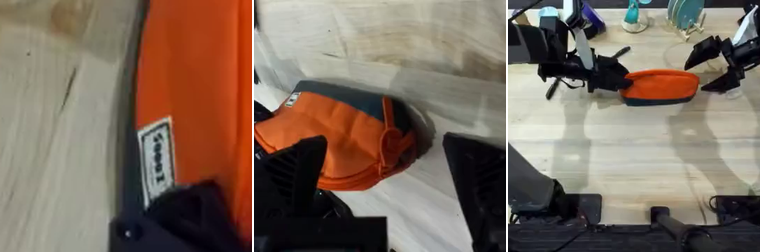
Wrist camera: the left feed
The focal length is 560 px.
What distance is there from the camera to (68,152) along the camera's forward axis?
11.01 inches

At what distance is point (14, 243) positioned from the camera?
24.8 centimetres

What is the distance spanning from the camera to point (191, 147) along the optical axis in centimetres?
21.2

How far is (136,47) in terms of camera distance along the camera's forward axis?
328mm

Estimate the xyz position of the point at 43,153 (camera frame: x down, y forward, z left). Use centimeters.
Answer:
(1.4, 27.6, 4.1)

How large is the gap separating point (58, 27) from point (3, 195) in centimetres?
11.1

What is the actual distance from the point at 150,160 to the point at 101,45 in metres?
0.115

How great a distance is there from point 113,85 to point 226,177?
12.6 cm

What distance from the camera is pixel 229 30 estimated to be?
21.3 centimetres

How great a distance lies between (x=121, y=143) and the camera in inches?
11.43

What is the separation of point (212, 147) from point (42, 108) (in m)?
0.116

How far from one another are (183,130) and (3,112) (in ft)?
0.355

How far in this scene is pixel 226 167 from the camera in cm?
19.7

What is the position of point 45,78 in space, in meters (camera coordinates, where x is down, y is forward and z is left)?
(-0.026, 0.302, 0.043)

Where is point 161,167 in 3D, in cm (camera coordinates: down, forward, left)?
(1.7, 22.2, -1.4)

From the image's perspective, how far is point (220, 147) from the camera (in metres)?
0.201

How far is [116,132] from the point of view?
29.3cm
